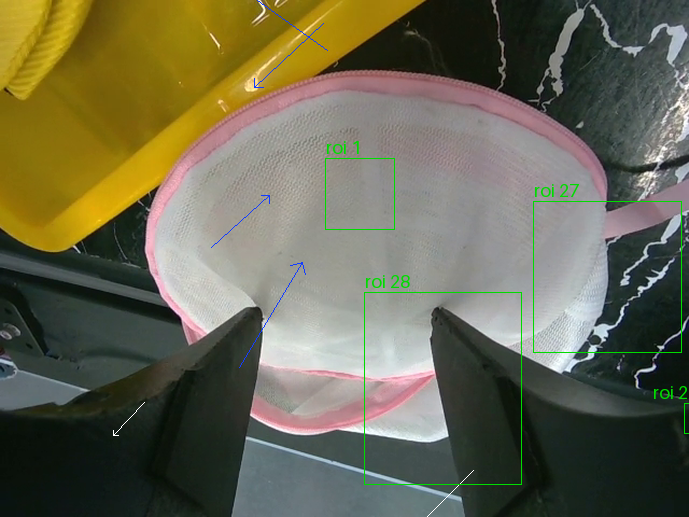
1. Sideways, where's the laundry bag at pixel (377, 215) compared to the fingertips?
0.010 metres right
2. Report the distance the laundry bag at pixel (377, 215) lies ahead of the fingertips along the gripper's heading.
0.008 metres
